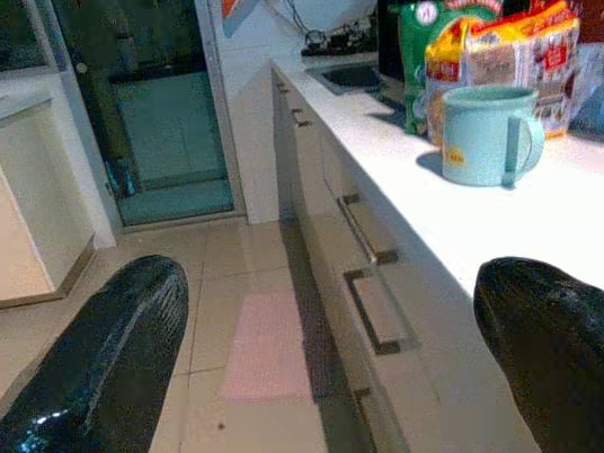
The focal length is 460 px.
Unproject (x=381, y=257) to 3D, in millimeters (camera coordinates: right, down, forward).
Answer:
(85, 33, 487)

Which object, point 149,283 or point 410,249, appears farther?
point 410,249

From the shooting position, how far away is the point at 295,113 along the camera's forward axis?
117.6 centimetres

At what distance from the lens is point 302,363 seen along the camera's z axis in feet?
4.106

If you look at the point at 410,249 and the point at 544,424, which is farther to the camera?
the point at 410,249

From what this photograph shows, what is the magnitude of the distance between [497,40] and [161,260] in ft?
1.623

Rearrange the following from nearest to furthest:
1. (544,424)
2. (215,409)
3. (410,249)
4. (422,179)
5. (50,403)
(50,403)
(544,424)
(410,249)
(422,179)
(215,409)

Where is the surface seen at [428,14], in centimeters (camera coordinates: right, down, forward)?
(15.0, -25.2, 54.5)

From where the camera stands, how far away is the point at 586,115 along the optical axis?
52.7 centimetres

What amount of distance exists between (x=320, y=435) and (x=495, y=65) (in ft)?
2.877

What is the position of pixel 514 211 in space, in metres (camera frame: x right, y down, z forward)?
(0.175, -0.012, 0.375)

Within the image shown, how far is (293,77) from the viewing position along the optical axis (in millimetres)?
1230

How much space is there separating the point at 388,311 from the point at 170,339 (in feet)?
1.536

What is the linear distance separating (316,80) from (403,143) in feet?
1.989

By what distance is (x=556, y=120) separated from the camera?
0.515m

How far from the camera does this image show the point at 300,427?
41.99 inches

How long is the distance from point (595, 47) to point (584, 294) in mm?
540

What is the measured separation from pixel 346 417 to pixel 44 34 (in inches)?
61.96

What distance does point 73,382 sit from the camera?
0.059 metres

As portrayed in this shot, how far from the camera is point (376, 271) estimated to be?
1.755ft

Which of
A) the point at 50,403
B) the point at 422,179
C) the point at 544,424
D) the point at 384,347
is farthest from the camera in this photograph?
the point at 384,347

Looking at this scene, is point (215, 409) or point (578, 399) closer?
point (578, 399)

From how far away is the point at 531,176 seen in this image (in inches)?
17.11
